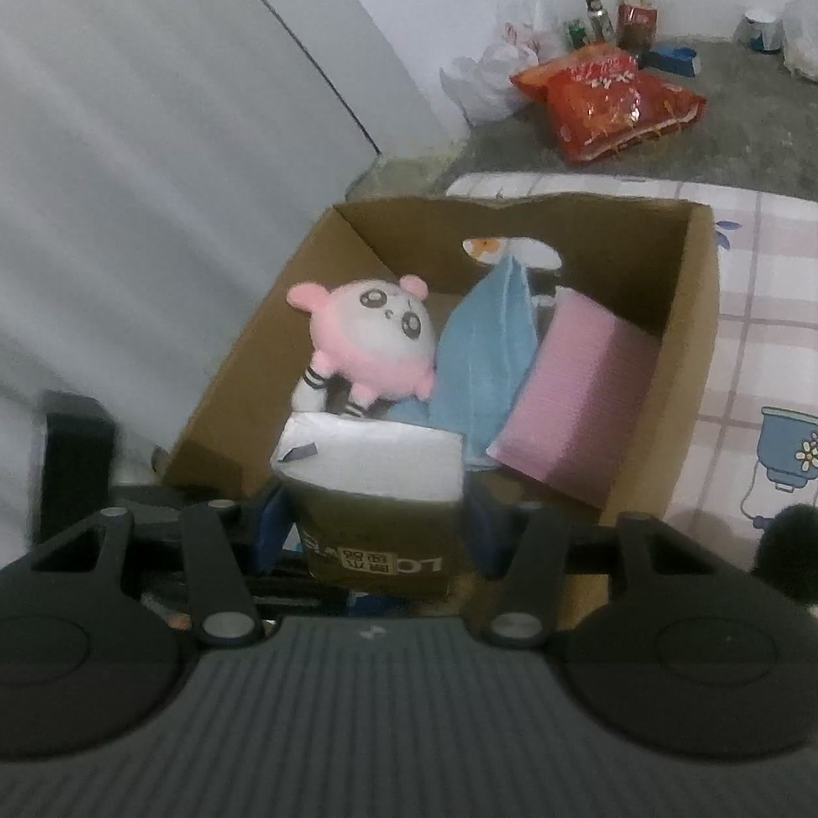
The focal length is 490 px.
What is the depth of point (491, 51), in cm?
125.0
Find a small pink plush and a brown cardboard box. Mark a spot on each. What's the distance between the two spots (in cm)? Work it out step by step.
Small pink plush: at (353, 337), depth ≈ 34.8 cm
Brown cardboard box: at (644, 258), depth ≈ 23.9 cm
Gap in the image plane ≈ 17.0 cm
Depth gap = 34.8 - 23.9 = 10.9 cm
Distance = sqrt(gap in the image plane^2 + depth gap^2) = sqrt(17.0^2 + 10.9^2) = 20.2 cm
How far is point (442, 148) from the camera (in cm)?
125.8
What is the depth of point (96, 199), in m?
1.048
